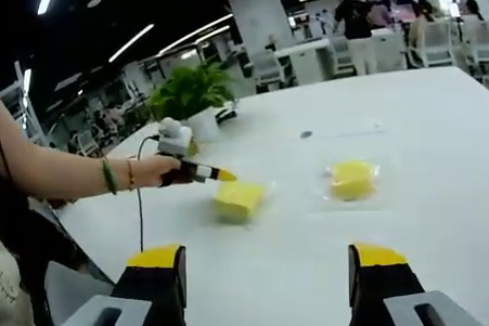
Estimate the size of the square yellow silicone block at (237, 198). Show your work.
True span ≈ 8.7 cm
Edge pixels: (232, 221), (242, 182)
Apparent span = √((242 - 232)² + (221 - 182)²) = 40 px
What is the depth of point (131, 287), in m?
0.064
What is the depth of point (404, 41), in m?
2.473
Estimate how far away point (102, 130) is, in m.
4.653
